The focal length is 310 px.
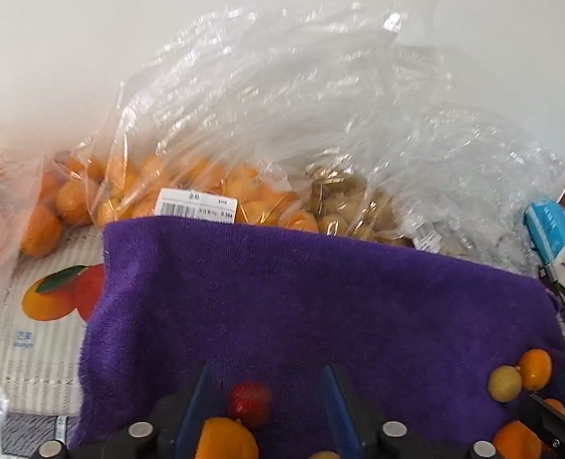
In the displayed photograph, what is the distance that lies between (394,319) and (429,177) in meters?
0.134

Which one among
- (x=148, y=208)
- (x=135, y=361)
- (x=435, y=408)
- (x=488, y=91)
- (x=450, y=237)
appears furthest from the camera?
(x=488, y=91)

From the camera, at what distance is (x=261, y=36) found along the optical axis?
0.586ft

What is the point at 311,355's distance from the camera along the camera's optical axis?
0.554ft

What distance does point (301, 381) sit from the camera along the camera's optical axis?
156 mm

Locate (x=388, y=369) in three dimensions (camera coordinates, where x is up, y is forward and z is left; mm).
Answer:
(-83, 170, -66)

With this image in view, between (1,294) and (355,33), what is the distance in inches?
10.96

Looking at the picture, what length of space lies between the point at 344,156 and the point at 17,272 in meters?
0.275

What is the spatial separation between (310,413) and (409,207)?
0.544 feet

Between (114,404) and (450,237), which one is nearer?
(114,404)

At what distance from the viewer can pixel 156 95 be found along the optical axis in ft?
0.657

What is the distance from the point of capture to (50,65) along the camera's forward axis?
19.1 centimetres

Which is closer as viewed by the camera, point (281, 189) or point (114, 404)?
point (114, 404)

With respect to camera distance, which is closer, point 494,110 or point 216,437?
point 216,437

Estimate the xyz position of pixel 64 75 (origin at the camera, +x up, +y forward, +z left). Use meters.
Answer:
(0.147, 0.202, 0.182)

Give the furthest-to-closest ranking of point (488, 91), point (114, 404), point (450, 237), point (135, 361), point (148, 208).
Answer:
point (488, 91), point (450, 237), point (148, 208), point (135, 361), point (114, 404)

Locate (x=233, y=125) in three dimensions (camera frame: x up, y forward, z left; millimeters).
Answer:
(79, 225, 36)

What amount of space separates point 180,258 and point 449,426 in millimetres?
194

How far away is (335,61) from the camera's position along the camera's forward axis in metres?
0.217

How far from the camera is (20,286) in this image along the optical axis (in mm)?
165

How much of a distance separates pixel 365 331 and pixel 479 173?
20.9 cm

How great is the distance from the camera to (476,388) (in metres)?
0.168

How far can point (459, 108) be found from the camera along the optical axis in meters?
0.245
